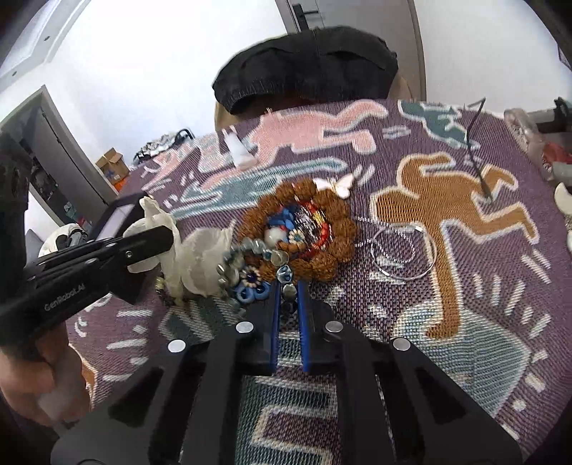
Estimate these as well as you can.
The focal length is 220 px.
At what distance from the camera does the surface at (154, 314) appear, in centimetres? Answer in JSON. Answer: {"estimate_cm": 17}
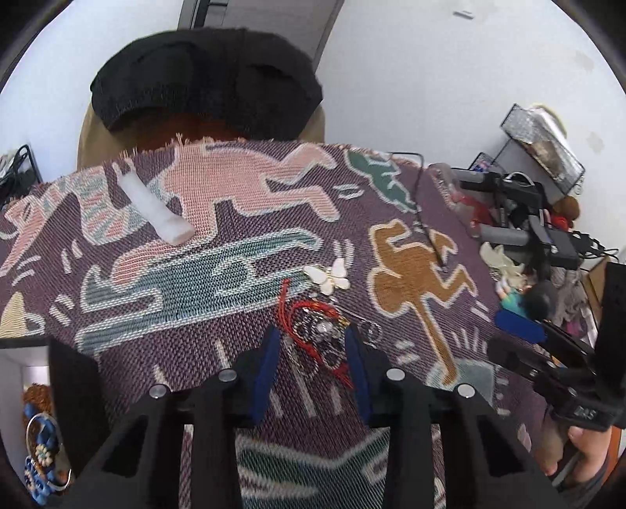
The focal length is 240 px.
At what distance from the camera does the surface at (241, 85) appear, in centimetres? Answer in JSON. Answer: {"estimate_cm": 33}
